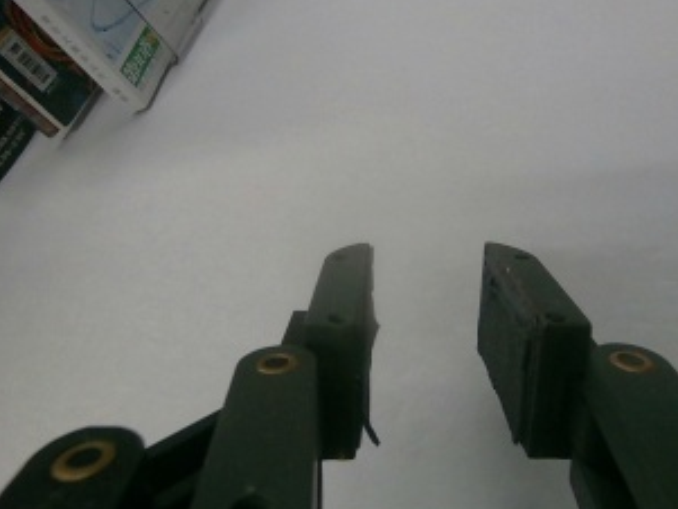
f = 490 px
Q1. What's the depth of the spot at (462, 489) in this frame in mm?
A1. 116 millimetres

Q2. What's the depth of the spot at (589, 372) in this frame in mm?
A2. 68 millimetres

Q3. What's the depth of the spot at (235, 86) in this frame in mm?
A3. 290 millimetres

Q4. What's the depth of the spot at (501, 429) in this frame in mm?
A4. 119 millimetres

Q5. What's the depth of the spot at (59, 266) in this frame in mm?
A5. 278 millimetres

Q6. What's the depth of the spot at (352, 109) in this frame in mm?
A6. 221 millimetres

